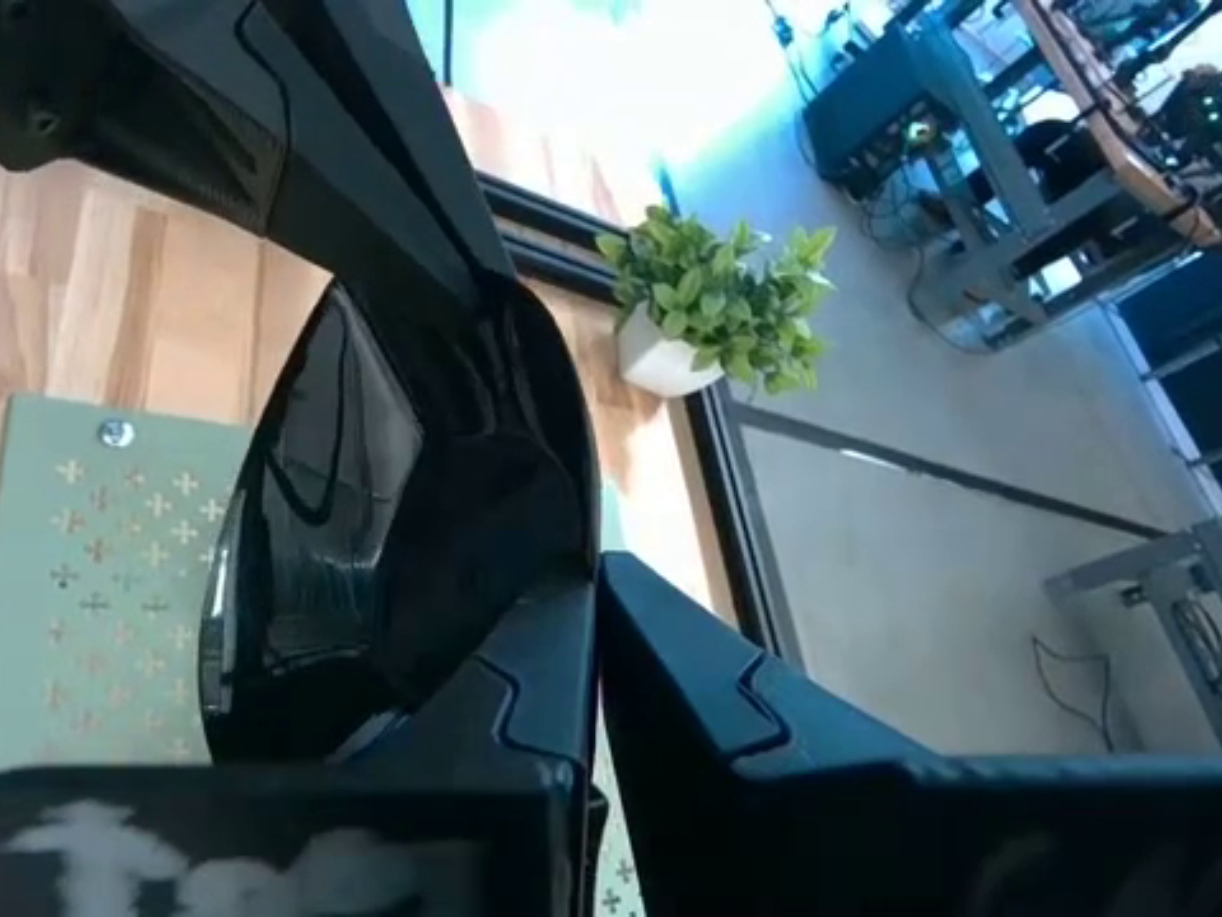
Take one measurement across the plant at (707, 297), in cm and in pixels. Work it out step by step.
Real size ≈ 13.8 cm
Edge pixels: (617, 287), (811, 310)
Size in pixels = √((811 - 617)² + (310 - 287)²) = 195 px
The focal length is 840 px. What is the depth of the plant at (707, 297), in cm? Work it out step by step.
Distance = focal length · real size / size in pixels = 840 · 13.8 / 195 = 59.4 cm
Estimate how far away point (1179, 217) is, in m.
2.91
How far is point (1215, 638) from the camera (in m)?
2.64
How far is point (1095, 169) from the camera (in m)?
2.96
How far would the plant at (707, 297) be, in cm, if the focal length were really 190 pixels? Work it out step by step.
Distance = focal length · real size / size in pixels = 190 · 13.8 / 195 = 13.4 cm
